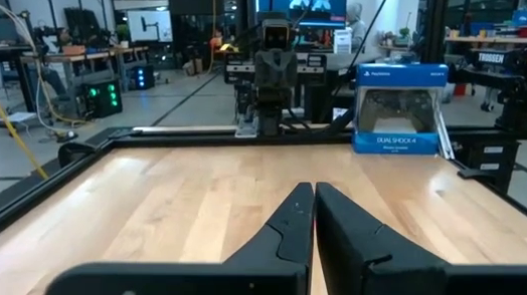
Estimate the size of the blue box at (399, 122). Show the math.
Real size ≈ 18.3 cm
Edges: (399, 154), (401, 65)
Size in pixels = √((401 − 399)² + (154 − 65)²) = 89 px
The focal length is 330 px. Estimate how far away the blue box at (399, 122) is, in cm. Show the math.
Distance from the camera = focal length × real size ÷ size in pixels = 330 × 18.3 ÷ 89 = 67.9 cm
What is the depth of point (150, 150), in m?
0.74
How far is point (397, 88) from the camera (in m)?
0.66
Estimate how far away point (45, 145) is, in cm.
332.6
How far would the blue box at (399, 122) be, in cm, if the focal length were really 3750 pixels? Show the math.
Distance from the camera = focal length × real size ÷ size in pixels = 3750 × 18.3 ÷ 89 = 771.1 cm
